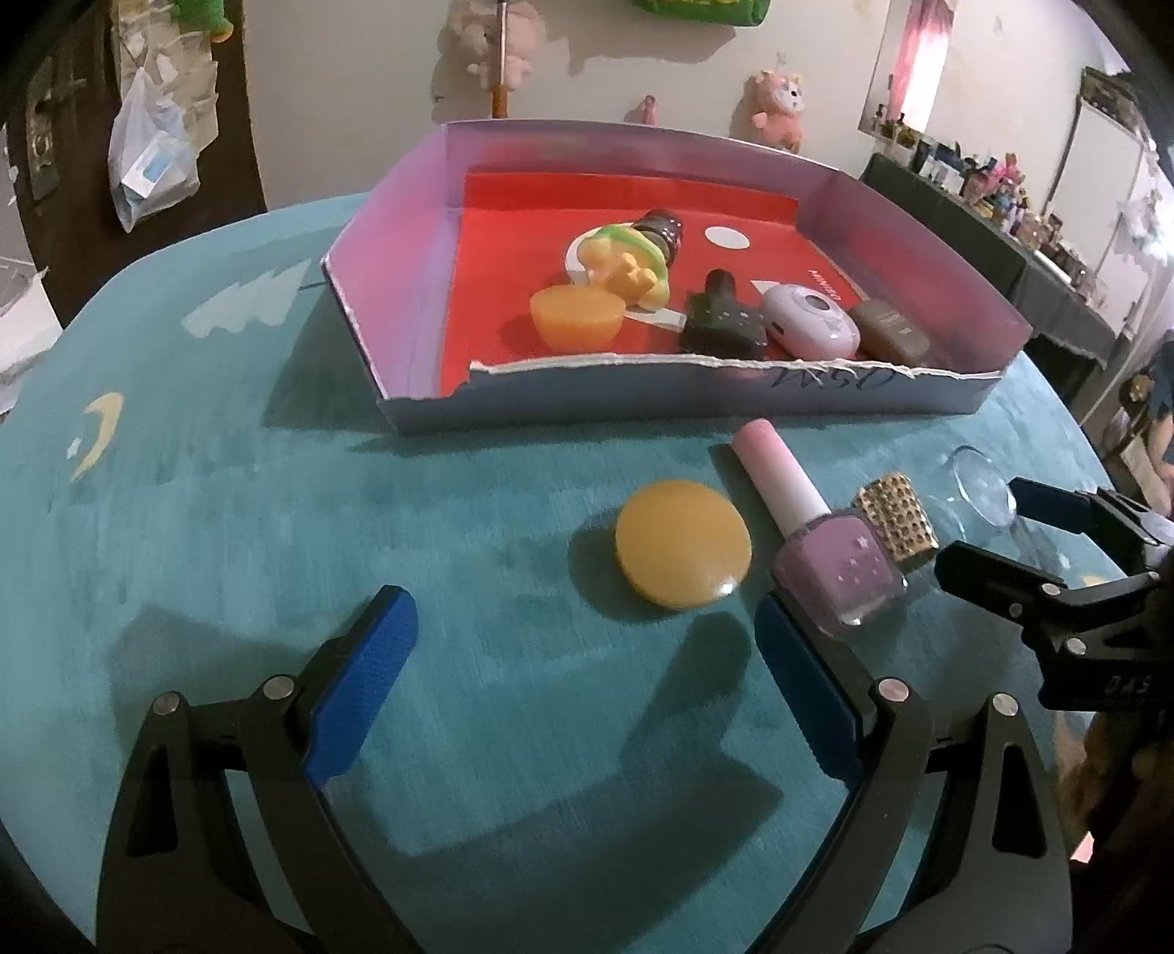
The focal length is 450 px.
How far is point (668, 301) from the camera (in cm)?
21.6
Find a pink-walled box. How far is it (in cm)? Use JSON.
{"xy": [389, 266], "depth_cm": 14.5}
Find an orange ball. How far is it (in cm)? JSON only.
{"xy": [577, 319], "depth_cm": 16.4}
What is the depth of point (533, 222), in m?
0.260
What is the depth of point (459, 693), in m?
0.102
